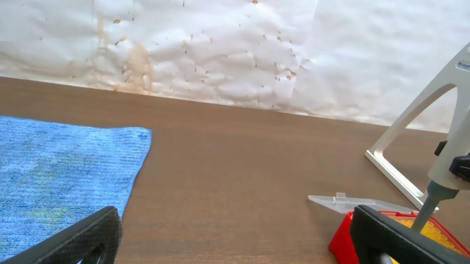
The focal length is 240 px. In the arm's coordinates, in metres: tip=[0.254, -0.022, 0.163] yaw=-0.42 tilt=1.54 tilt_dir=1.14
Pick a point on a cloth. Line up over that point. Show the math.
Cloth: pixel (70, 165)
Where the gripper would land: below the picture
Error right in the picture ~ -0.211 m
Error up in the picture ~ 0.192 m
Picture right, in the arm's axes = (cos(yaw), sin(yaw)) = (cos(-0.42), sin(-0.42)) = (0.913, -0.408)
Picture up, in the arm's axes = (-sin(yaw), cos(yaw)) = (0.408, 0.913)
Move = error right * picture right + error up * picture up = -0.211 * (0.913, -0.408) + 0.192 * (0.408, 0.913) = (-0.114, 0.261) m
Goal = tip + move = (0.254, -0.022) + (-0.114, 0.261) = (0.140, 0.239) m
Length of the move = sqrt((-0.114)**2 + 0.261**2) = 0.285 m
Already lined up (within 0.02 m)? 0.285 >= 0.02, so no
